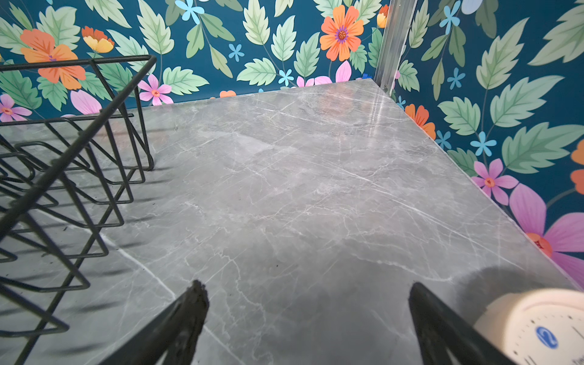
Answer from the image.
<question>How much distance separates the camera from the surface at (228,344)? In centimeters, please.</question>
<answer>15 cm</answer>
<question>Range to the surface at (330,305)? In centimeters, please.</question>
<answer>16 cm</answer>
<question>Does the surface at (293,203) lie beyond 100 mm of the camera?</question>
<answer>Yes</answer>
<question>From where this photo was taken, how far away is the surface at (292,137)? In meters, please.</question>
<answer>0.31 m</answer>
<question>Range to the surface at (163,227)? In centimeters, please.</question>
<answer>21 cm</answer>
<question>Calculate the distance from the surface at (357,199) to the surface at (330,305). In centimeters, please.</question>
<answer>11 cm</answer>
